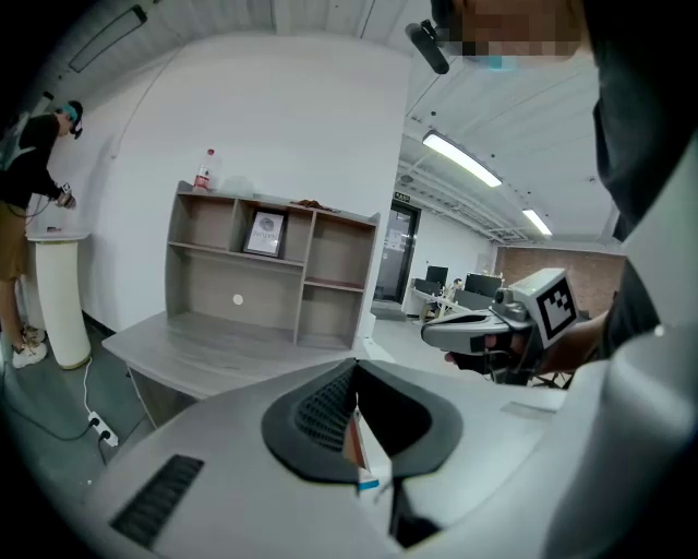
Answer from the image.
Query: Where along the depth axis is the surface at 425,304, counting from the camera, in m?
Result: 3.685 m
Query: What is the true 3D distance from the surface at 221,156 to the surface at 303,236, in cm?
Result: 60.2 cm
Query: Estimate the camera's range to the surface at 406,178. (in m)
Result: 2.253 m
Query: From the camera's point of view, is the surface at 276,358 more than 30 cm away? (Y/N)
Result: Y
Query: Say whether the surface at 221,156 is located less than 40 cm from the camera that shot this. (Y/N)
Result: N
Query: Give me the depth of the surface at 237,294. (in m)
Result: 0.688 m
